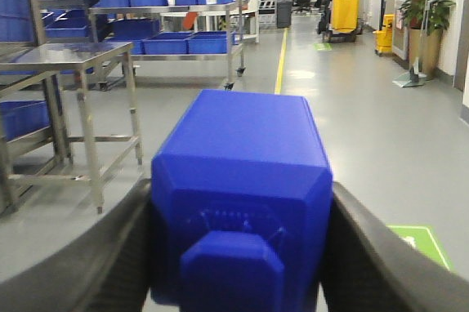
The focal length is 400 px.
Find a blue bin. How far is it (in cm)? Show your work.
Position in the image: (242, 162)
Opposite edges: (150, 201), (329, 210)
Size in pixels = sqrt((329 - 150)**2 + (210 - 201)**2) = 179 px
Physical size ~ 4.4 cm
Depth = focal length * physical size / size in pixels = 400 * 4.4 / 179 = 9.8 cm
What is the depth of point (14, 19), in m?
2.277
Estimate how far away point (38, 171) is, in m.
2.437
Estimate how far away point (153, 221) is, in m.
0.098
